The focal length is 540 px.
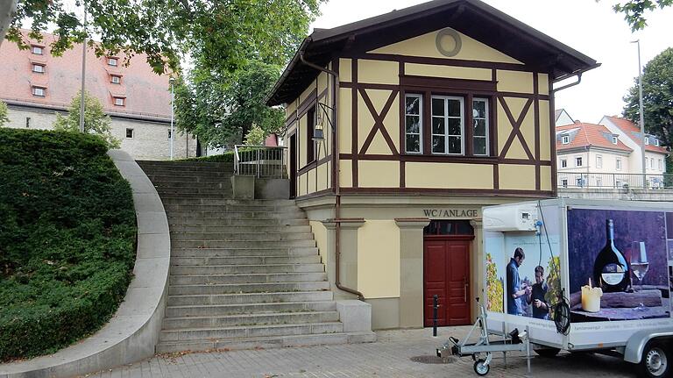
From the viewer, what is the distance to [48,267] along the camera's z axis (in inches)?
374

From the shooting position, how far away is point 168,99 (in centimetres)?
5856

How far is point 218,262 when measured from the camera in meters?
12.1

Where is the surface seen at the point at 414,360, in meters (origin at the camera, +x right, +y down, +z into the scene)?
(1.32, 2.88, 9.03)

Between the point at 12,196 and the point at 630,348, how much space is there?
11.6 meters

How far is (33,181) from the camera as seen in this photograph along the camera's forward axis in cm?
1159

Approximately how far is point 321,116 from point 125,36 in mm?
5795

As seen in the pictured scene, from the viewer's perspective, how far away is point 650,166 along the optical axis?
64.5 meters

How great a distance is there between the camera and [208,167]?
742 inches

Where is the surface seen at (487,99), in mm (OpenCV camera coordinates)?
(3705, -2191, 13125)

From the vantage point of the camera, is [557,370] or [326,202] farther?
[326,202]

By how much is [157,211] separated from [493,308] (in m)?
8.03

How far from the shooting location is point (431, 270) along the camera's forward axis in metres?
12.5

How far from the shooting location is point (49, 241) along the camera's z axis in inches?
404

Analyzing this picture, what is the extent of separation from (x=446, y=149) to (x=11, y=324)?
9302 millimetres

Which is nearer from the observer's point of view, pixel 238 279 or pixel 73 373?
pixel 73 373

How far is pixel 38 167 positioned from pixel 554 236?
1106 centimetres

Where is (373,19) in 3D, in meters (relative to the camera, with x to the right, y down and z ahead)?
(0.81, -3.66, 11.60)

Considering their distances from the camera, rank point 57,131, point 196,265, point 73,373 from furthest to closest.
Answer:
point 57,131 → point 196,265 → point 73,373

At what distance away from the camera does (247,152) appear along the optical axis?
19094mm

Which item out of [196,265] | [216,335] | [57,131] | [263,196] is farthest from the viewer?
[263,196]

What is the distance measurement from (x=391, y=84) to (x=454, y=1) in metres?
2.34

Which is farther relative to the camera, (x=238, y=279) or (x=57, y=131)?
(x=57, y=131)
